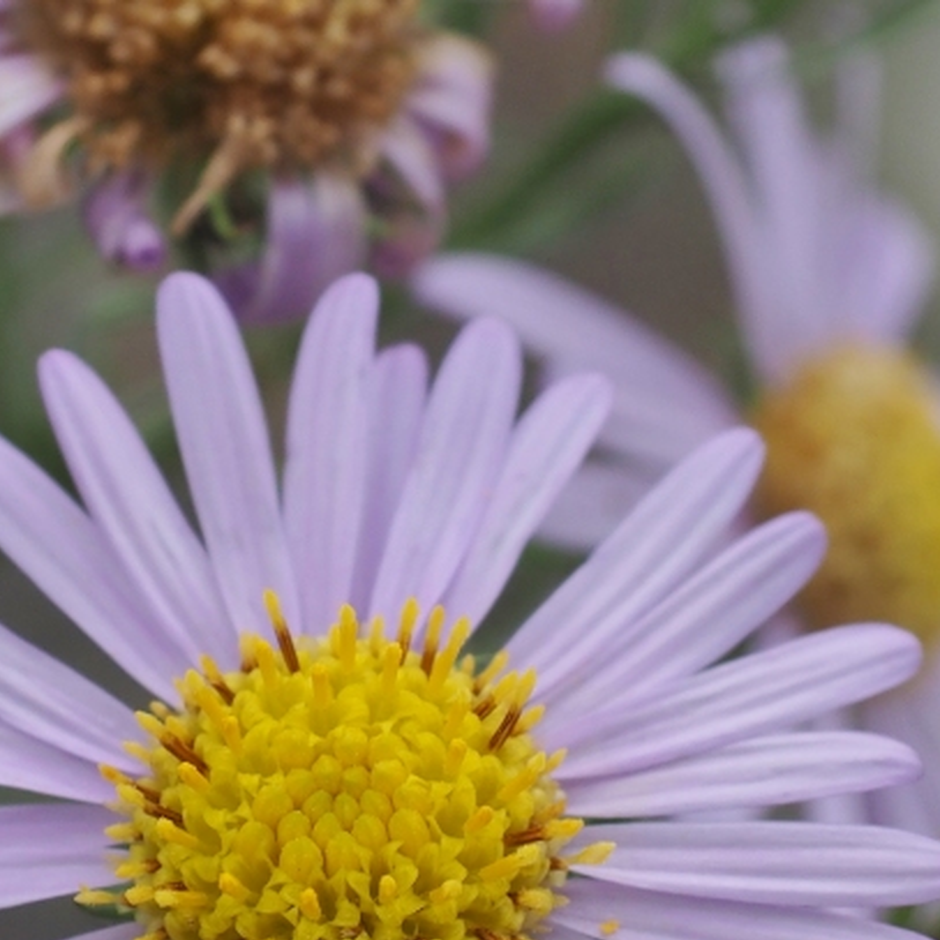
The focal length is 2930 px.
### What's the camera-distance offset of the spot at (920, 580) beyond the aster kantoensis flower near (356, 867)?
3.3cm

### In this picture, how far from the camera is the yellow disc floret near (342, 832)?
9.1cm

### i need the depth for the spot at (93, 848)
9.0cm

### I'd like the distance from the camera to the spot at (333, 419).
8.9cm

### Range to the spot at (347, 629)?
9.1cm

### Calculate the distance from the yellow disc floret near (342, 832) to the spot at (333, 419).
1.3cm

